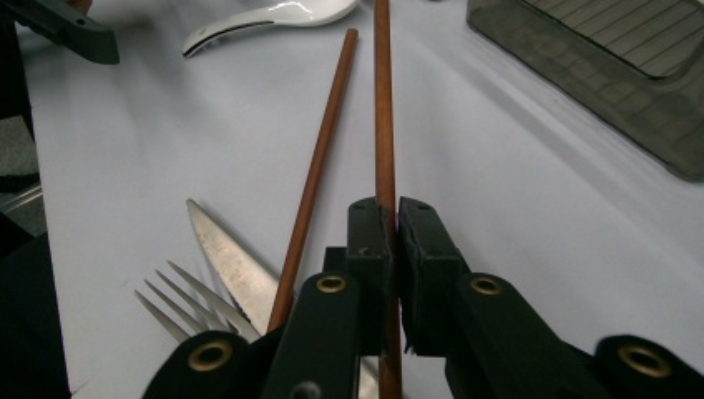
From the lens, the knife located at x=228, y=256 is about 16.1 centimetres away.
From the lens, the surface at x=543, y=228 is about 15.1 centimetres away.
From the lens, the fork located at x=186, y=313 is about 15.7 centimetres away.
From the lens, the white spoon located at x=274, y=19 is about 23.4 centimetres away.
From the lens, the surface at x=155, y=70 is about 24.7 centimetres away.
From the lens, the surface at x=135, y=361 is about 15.0 centimetres away.
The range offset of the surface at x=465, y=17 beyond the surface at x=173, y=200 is 3.2 centimetres.
